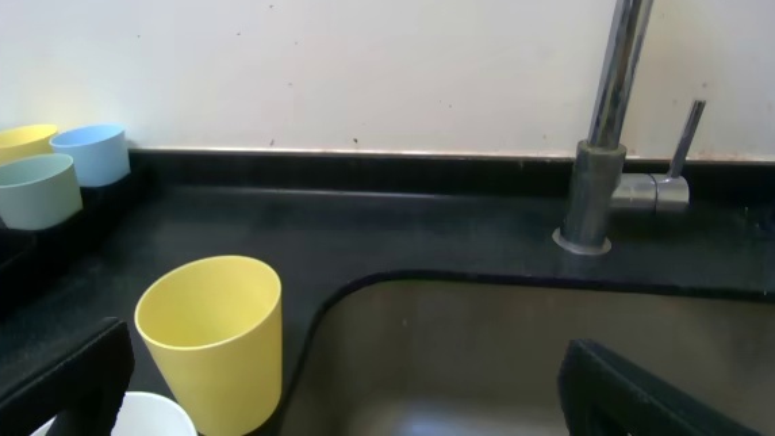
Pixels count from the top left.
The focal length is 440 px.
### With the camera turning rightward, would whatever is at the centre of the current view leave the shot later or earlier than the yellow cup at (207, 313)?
later

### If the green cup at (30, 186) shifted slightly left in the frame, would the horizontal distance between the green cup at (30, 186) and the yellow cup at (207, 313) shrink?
no

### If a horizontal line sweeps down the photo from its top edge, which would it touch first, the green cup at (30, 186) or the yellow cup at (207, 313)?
the green cup

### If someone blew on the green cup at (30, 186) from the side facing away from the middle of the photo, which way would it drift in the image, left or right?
right

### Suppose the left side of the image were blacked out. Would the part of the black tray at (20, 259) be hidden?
yes

